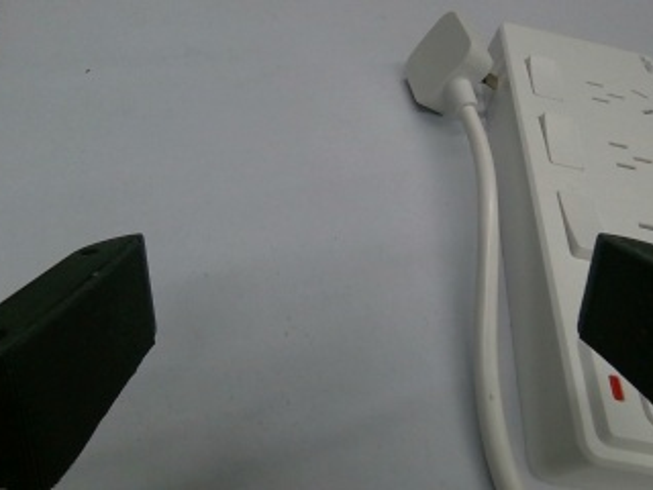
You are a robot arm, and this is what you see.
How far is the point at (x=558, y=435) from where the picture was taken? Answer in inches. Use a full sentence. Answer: Seen from the camera, the point at (x=558, y=435) lies at a depth of 4.6 inches.
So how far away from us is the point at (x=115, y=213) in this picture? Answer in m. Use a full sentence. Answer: The point at (x=115, y=213) sits 0.157 metres from the camera.
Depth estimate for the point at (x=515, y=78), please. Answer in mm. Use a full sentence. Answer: The camera sees the point at (x=515, y=78) at a depth of 199 millimetres.
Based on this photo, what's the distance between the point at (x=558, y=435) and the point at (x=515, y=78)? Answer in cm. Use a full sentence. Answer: Taking depth into account, the point at (x=558, y=435) and the point at (x=515, y=78) are 15.4 centimetres apart.
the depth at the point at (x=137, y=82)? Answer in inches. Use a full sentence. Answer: The estimated depth of the point at (x=137, y=82) from the camera is 7.8 inches.
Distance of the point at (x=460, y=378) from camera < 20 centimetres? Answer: yes
